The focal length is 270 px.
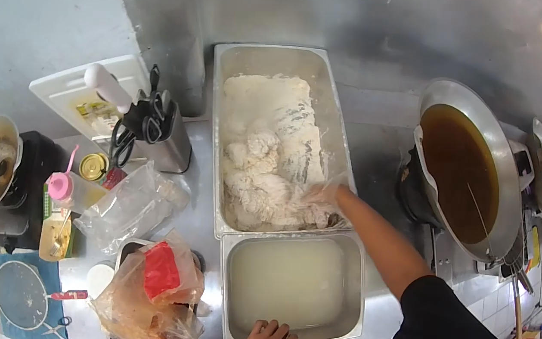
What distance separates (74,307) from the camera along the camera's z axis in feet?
1.685

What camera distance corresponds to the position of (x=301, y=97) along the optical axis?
827 millimetres

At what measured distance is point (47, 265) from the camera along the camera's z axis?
1.740 feet

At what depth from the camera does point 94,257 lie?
585mm

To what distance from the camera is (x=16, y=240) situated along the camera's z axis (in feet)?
1.597

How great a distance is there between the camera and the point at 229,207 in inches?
25.78

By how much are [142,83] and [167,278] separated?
38.2cm

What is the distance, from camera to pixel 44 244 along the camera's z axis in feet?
1.695

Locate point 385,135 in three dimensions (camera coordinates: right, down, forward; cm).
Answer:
(37.3, -11.6, 79.6)

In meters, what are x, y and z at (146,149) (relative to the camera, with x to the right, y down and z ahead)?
(-0.289, -0.052, 0.572)

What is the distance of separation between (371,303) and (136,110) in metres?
0.768

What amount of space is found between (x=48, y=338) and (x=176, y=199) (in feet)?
2.055

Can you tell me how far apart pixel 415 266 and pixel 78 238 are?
837 mm

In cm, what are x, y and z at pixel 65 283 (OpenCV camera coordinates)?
(-61.2, 32.8, 55.7)

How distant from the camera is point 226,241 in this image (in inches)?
20.45

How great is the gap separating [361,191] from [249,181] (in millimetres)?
368

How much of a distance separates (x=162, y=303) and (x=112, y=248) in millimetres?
268

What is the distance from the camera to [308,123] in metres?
0.802
